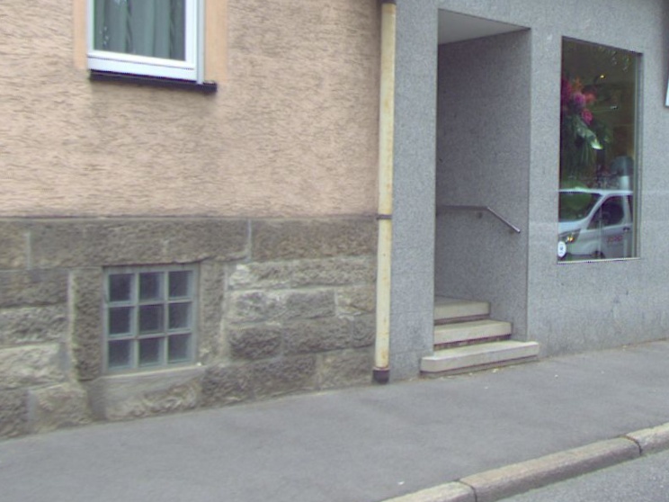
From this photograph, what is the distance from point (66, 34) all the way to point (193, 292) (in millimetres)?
1765

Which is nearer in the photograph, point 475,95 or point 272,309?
point 272,309

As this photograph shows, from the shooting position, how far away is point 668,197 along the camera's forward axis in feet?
31.4

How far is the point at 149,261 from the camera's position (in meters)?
5.74

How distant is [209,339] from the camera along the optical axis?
6.03m

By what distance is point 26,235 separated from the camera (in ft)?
17.2

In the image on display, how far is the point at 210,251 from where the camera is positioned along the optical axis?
19.6 feet

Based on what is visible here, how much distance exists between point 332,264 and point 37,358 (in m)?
2.25

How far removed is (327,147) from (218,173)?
3.17ft

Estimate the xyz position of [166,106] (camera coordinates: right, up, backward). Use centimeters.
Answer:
(-108, 90, -577)

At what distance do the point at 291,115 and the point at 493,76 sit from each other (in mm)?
2769

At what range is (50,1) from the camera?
5.29 meters

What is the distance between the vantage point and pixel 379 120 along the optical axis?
272 inches

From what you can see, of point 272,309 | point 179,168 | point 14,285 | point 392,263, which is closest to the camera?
point 14,285

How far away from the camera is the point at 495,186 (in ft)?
27.7

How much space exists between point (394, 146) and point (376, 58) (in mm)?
666

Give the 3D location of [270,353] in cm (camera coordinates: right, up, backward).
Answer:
(-45, -69, -638)

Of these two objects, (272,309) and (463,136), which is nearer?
(272,309)

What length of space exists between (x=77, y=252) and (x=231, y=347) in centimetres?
130

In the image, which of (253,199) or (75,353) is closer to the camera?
(75,353)

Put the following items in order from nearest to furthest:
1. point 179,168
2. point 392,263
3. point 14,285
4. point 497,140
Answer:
1. point 14,285
2. point 179,168
3. point 392,263
4. point 497,140

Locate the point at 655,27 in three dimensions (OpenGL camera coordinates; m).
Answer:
(3.38, 2.27, -9.28)

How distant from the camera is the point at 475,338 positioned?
26.1ft
